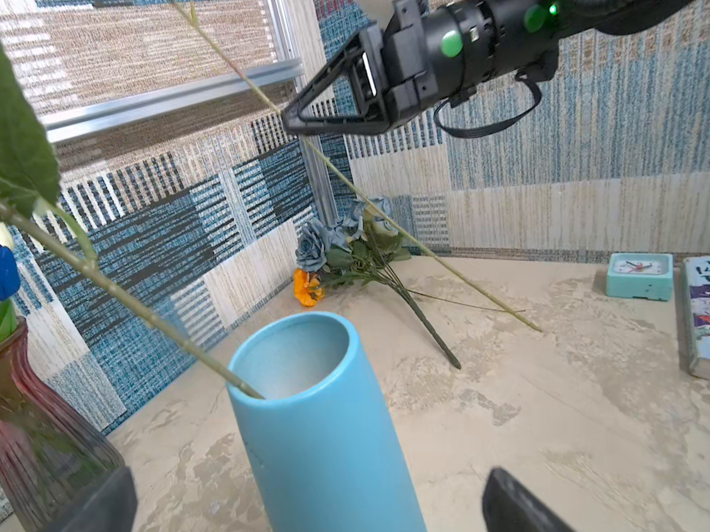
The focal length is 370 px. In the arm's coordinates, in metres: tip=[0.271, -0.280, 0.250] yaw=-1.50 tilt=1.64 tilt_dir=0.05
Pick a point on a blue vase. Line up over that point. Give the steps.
Blue vase: pixel (322, 448)
Going straight down, the gripper lands: below the picture
Gap right in the picture ≈ -0.003 m
Gap up in the picture ≈ 0.053 m
Picture right, in the arm's axes = (cos(yaw), sin(yaw)) = (cos(-1.50), sin(-1.50)) = (0.071, -0.997)
Picture up, in the arm's axes = (-sin(yaw), cos(yaw)) = (0.997, 0.071)
Move = gap right × picture right + gap up × picture up = -0.003 × (0.071, -0.997) + 0.053 × (0.997, 0.071) = (0.053, 0.007) m
New position = tip + move = (0.271, -0.280) + (0.053, 0.007) = (0.324, -0.273) m
Distance to move = √(0.053² + 0.007²) = 0.053 m
Lined up before moving (within 0.02 m)? 0.053 ≥ 0.02, so no
